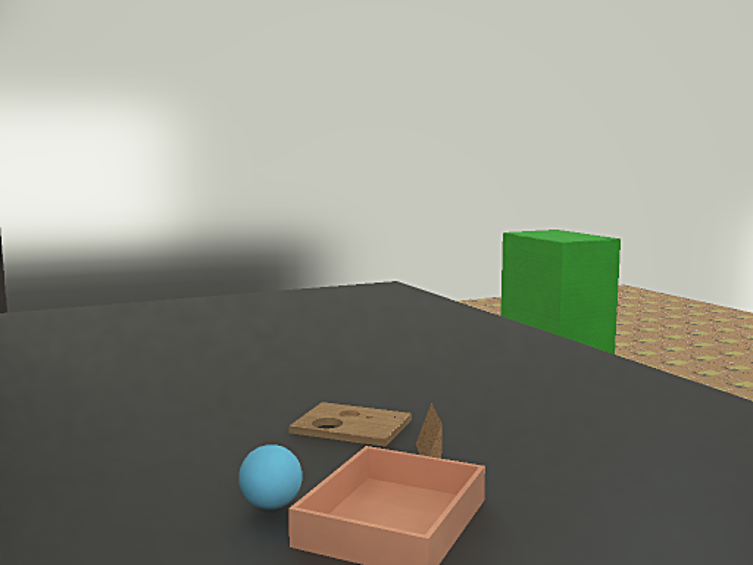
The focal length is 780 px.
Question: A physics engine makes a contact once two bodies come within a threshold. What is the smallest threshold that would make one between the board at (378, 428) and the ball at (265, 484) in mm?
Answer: 169 mm

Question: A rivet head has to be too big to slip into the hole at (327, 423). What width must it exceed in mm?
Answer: 42 mm

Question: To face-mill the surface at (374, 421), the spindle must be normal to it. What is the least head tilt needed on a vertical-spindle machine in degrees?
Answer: 0°

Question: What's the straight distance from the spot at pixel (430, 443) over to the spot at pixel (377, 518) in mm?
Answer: 165 mm

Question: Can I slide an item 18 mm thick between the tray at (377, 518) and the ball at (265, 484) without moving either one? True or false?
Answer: True

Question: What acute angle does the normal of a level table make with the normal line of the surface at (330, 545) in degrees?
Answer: 90°

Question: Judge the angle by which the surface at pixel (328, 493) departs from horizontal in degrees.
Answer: 89°

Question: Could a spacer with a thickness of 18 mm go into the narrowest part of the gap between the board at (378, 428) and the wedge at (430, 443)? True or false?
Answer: True

